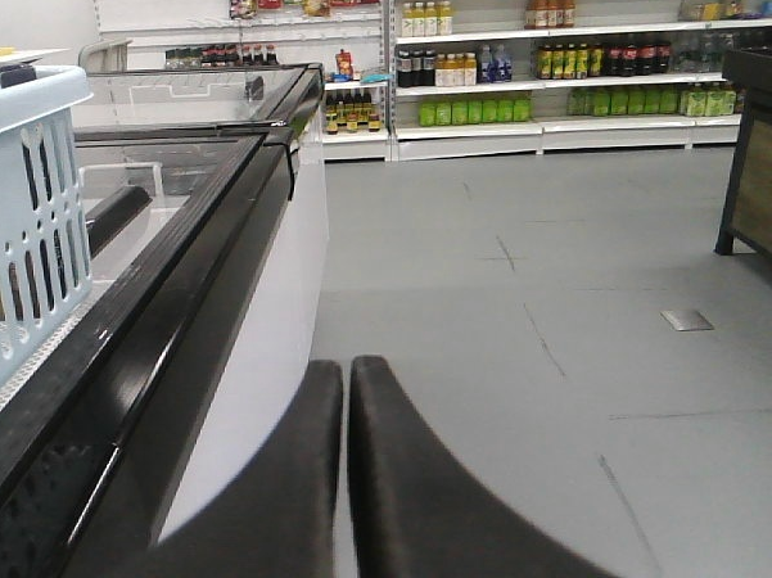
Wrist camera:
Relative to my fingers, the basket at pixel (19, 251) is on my left.
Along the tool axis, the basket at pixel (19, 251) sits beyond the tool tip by 21.4 centimetres.
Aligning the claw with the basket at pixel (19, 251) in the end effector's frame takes 17.0 centimetres to the left and 5.7 centimetres down.
